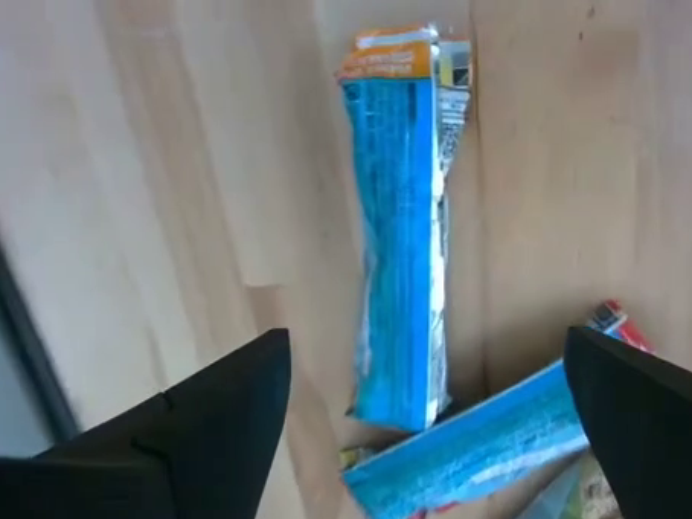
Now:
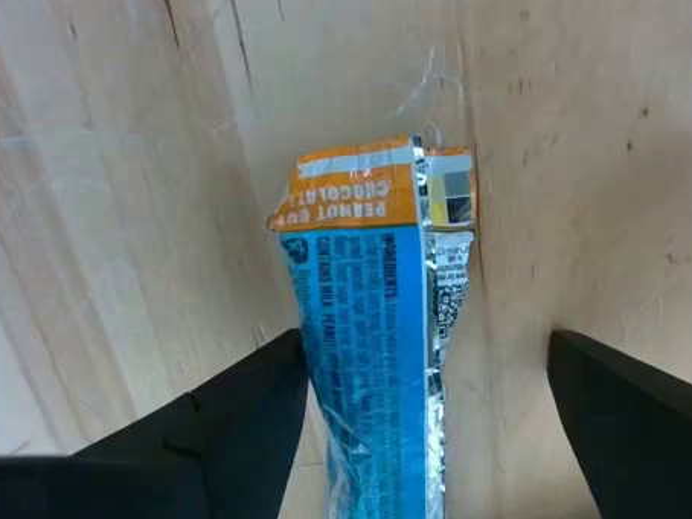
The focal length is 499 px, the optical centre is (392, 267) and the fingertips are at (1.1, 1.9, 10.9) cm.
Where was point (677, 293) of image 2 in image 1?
[616, 147]
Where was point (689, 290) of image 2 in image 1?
[624, 144]
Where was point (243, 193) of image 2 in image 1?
[318, 70]
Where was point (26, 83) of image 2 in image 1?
out of view
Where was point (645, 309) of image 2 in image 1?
[592, 159]
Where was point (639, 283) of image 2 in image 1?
[588, 140]
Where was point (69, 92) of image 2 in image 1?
out of view
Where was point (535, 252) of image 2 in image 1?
[516, 115]
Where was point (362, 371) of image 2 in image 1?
[391, 173]
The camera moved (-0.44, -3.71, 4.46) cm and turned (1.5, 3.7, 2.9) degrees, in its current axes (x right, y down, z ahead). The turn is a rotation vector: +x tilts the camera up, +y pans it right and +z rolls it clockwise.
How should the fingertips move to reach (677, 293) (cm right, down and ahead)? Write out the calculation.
Same point in image 1: (616, 147)
Lens distortion: small
Without the rotation = (616, 147) rotated by (-1.5, -3.7, -2.9) degrees = (571, 154)
Disparity in y = 154 - 293 = -139 px
Pixels from centre = 154 - 267 = -113 px
Depth = (focal length * move down - pixels from centre * move ahead) / disparity = (499 * (-3.71) - (-113) * 4.46) / (-139) = (-1851.29 - (-503.98)) / (-139) = -1347.31 / (-139) = 9.7 cm
Right of the camera = (x - centre x) * depth / focal length = (677 - 392) * 9.7 / 499 = 5.5 cm
Down from the camera = (y - centre y) * depth / focal length = (293 - 267) * 9.7 / 499 = 0.5 cm
From the fingertips = (right, down, depth) - fingertips = (5.5, 0.5, 9.7) - (1.1, 1.9, 10.9) = (4.4, -1.4, -1.2) cm
Between the fingers? maybe
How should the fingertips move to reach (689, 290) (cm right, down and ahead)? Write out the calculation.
Same point in image 1: (624, 144)
Lens distortion: small
Without the rotation = (624, 144) rotated by (-1.5, -3.7, -2.9) degrees = (579, 150)
Disparity in y = 150 - 290 = -140 px
Pixels from centre = 150 - 267 = -117 px
Depth = (focal length * move down - pixels from centre * move ahead) / disparity = (499 * (-3.71) - (-117) * 4.46) / (-140) = (-1851.29 - (-521.82)) / (-140) = -1329.47 / (-140) = 9.5 cm
Right of the camera = (x - centre x) * depth / focal length = (689 - 392) * 9.5 / 499 = 5.7 cm
Down from the camera = (y - centre y) * depth / focal length = (290 - 267) * 9.5 / 499 = 0.4 cm
From the fingertips = (right, down, depth) - fingertips = (5.7, 0.4, 9.5) - (1.1, 1.9, 10.9) = (4.6, -1.5, -1.4) cm
Between the fingers? no
